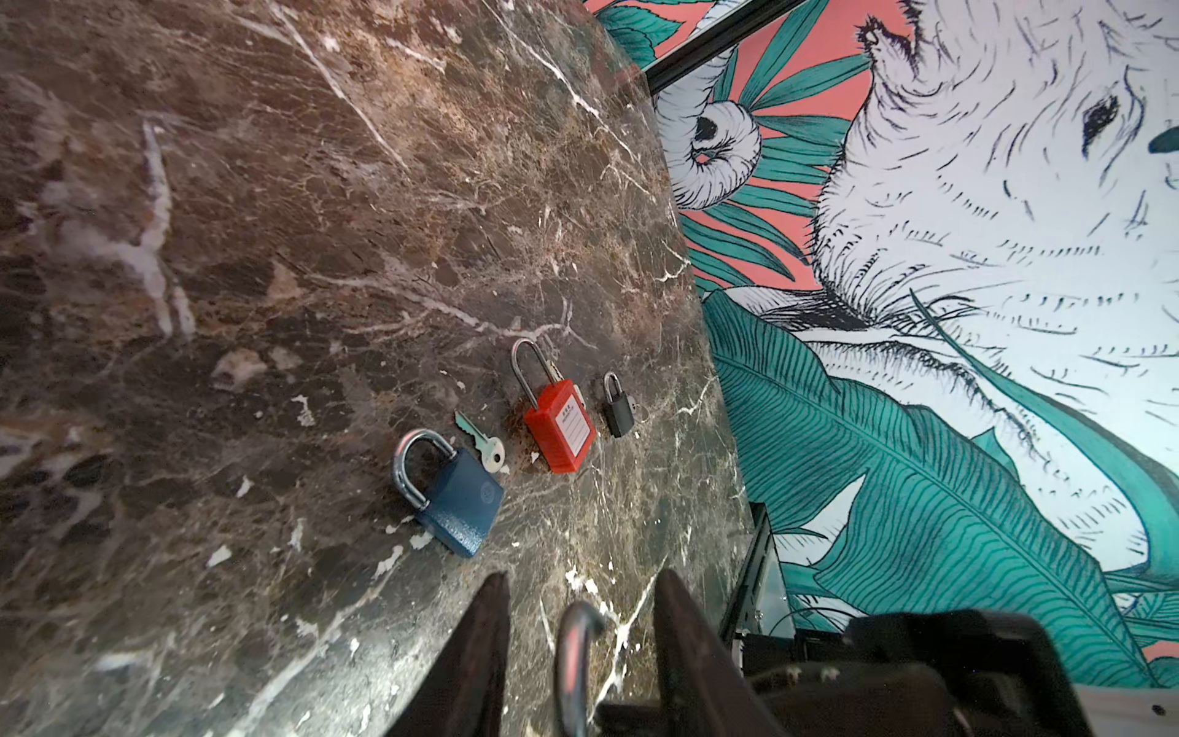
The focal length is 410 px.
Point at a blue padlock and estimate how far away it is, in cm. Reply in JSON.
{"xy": [460, 508], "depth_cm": 19.8}
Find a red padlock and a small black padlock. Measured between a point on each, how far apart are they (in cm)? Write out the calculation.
Red padlock: pixel (559, 423), depth ~ 26.4 cm
Small black padlock: pixel (619, 408), depth ~ 35.4 cm
Offset in the image plane ~ 4.8 cm
Depth offset = 35.4 - 26.4 = 9.0 cm
Total distance = sqrt(offset in the image plane**2 + depth offset**2) = sqrt(4.8**2 + 9.0**2) = 10.2 cm
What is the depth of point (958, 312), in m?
0.56
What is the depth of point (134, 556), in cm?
12.0
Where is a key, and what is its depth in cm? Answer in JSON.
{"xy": [489, 446], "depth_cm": 23.7}
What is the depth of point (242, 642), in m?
0.14
